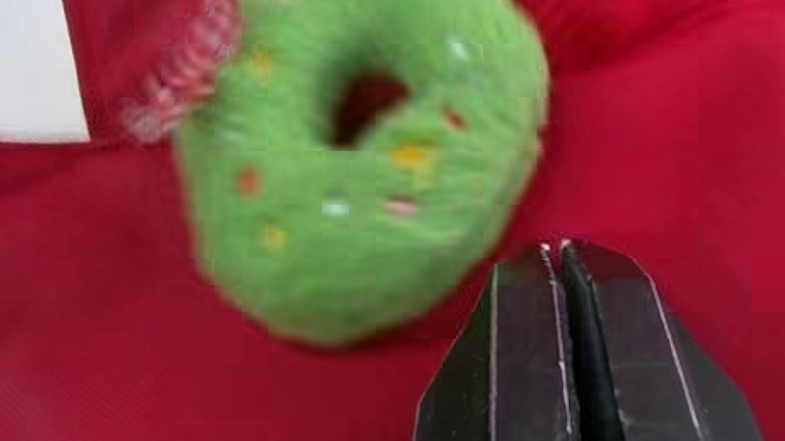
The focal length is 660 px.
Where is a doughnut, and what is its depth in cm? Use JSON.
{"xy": [332, 238], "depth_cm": 8.9}
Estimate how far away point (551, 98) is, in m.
0.118
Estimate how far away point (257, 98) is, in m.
0.097
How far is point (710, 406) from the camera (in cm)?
6.2
